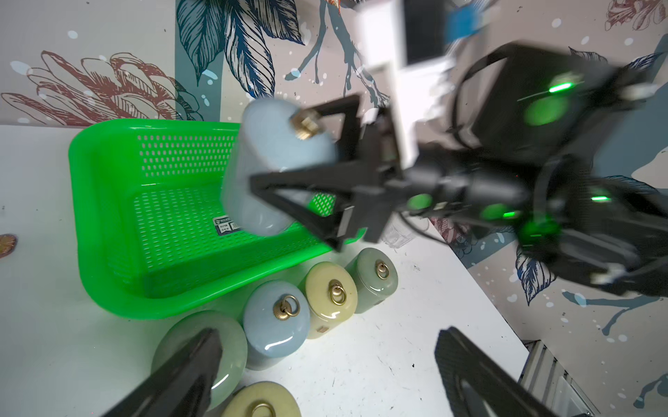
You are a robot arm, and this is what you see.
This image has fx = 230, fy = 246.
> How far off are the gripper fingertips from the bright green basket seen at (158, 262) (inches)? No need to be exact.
13 inches
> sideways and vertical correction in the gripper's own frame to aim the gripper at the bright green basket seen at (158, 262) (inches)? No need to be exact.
left 9 inches / down 5 inches
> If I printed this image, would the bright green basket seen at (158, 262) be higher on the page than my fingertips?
yes
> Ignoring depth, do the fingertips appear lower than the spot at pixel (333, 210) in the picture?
yes
